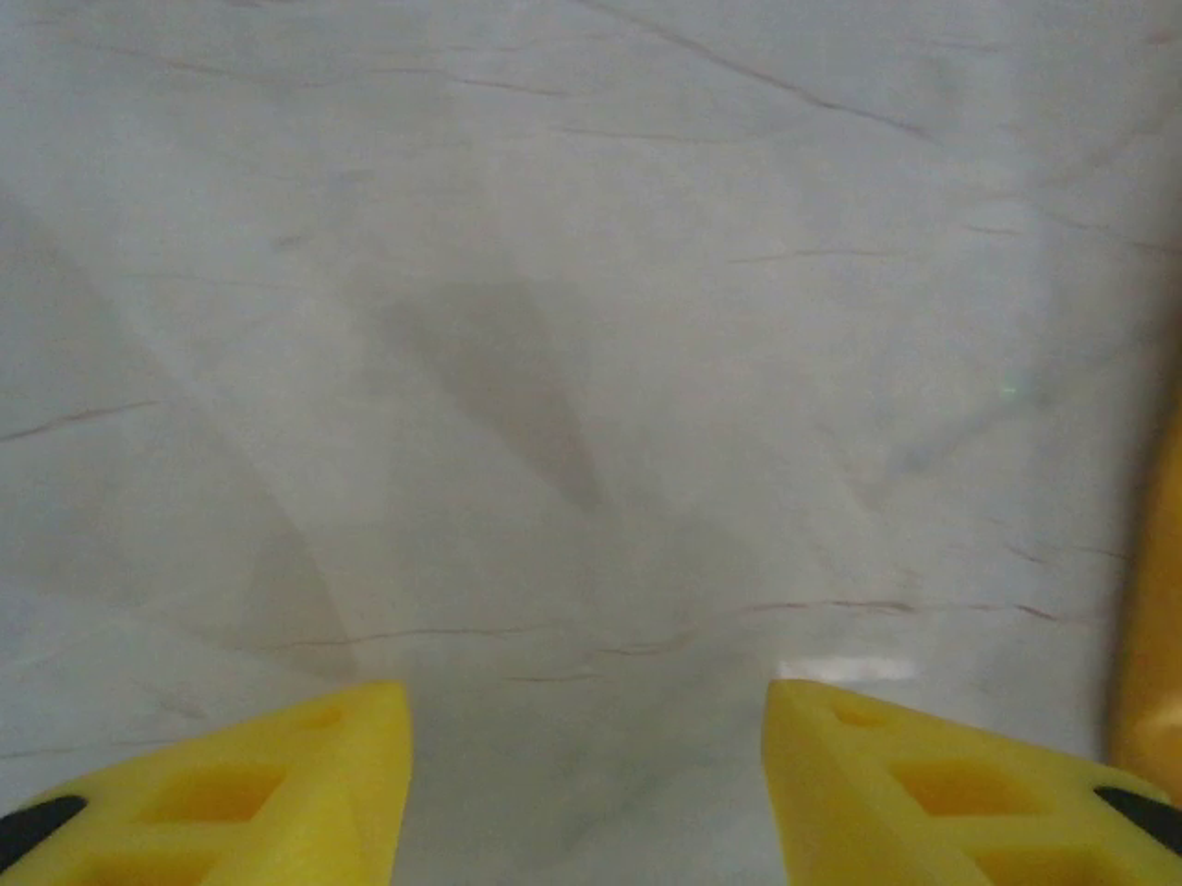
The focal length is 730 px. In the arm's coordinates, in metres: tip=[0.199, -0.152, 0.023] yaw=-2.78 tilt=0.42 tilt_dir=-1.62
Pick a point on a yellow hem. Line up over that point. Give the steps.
Yellow hem: pixel (1155, 611)
Spot straight below the gripper: (575, 694)
Error right in the picture: about 0.085 m
Error up in the picture: about 0.010 m
Picture right, in the arm's axes = (cos(yaw), sin(yaw)) = (cos(-2.78), sin(-2.78)) = (-0.935, -0.354)
Picture up, in the arm's axes = (-sin(yaw), cos(yaw)) = (0.354, -0.935)
Move = error right * picture right + error up * picture up = 0.085 * (-0.935, -0.354) + 0.010 * (0.354, -0.935) = (-0.076, -0.039) m
New position = tip + move = (0.199, -0.152) + (-0.076, -0.039) = (0.123, -0.191) m
Length of the move = sqrt((-0.076)^2 + (-0.039)^2) = 0.085 m
Already lined up (within 0.02 m)? 0.085 >= 0.02, so no
